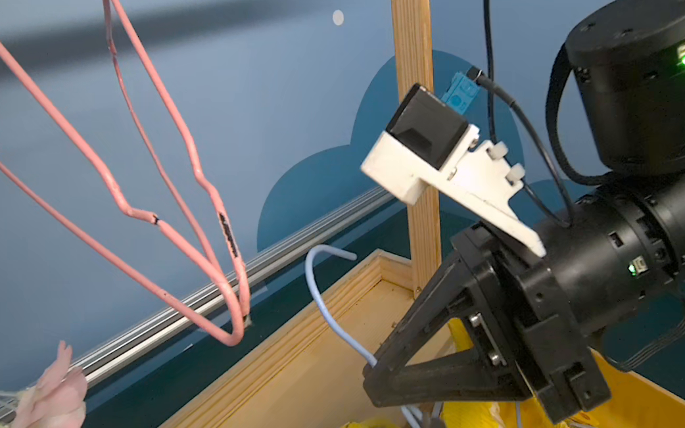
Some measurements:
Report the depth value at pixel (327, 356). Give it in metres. Maybe 0.616 metres.
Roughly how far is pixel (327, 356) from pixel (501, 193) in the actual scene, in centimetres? Around 47.1 centimetres.
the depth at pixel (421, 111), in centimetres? It's roughly 18.6 centimetres from the lens.
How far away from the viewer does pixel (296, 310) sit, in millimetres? 720 millimetres.
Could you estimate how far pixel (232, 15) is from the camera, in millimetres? 628 millimetres from the camera.
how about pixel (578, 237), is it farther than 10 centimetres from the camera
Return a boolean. True
